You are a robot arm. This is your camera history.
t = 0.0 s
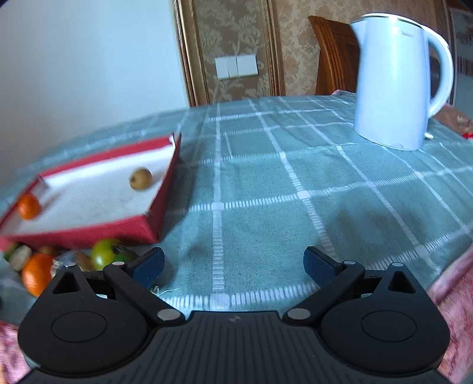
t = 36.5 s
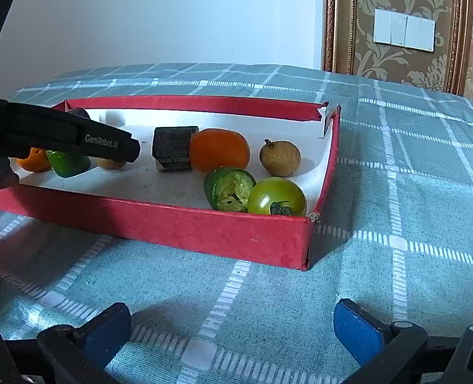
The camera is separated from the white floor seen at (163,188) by 0.257 meters.
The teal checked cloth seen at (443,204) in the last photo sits 0.236 meters from the camera.
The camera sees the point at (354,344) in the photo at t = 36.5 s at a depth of 0.111 meters.
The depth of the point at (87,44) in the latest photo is 0.888 meters.
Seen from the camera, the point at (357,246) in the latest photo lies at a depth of 0.197 meters.
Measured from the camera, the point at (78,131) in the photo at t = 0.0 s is 0.770 meters away.
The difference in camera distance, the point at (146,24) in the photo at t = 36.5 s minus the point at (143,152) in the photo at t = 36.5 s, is 0.549 meters.
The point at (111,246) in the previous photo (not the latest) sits 0.156 meters from the camera.
